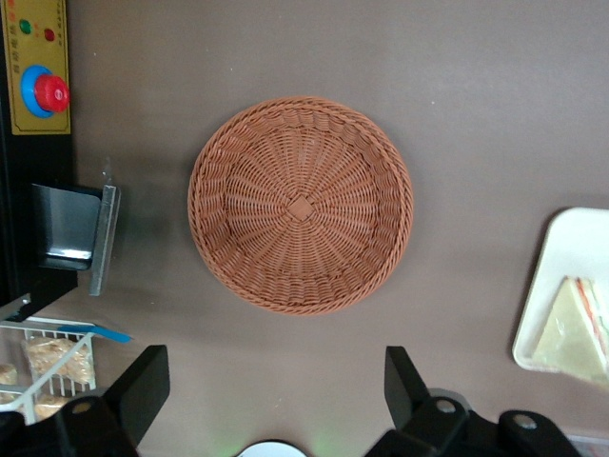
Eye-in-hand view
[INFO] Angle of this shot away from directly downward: 18°
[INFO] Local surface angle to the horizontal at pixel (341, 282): 52°
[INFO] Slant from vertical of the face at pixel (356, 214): 90°
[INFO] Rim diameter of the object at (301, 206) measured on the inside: 273 mm
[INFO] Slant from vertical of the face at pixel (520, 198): 90°
